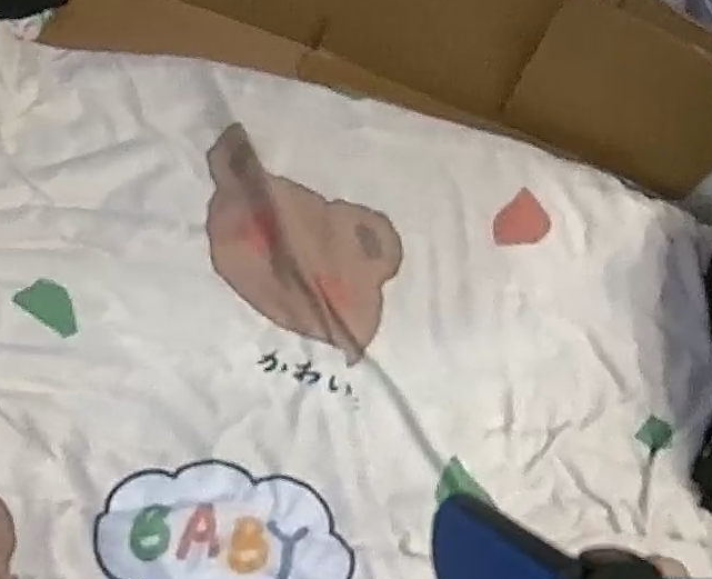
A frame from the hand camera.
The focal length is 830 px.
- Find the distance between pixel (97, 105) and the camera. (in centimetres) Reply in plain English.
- It's 68 centimeters away.
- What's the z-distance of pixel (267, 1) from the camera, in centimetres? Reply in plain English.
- 79 centimeters or so.
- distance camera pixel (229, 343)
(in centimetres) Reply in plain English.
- The depth is 61 centimeters.
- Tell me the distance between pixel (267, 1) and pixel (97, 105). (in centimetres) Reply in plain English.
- ~21 centimeters
